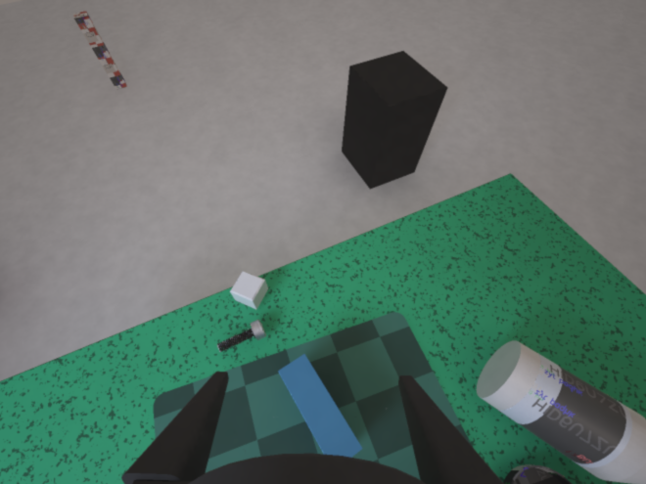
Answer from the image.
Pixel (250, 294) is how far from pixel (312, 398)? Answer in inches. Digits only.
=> 4.6
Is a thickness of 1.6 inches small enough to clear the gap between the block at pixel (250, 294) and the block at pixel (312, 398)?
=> yes
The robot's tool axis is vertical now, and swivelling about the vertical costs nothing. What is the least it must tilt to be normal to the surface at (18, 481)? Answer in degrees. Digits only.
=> 0
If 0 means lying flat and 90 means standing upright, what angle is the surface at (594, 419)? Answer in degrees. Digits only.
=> 12
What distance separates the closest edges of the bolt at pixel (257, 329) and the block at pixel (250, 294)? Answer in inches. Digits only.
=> 0.6
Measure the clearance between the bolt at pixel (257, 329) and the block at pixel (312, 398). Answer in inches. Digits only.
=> 1.7
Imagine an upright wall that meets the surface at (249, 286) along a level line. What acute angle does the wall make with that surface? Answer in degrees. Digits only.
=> 90
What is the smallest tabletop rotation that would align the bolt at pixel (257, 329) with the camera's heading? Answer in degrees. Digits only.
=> 61
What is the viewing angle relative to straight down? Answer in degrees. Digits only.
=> 33
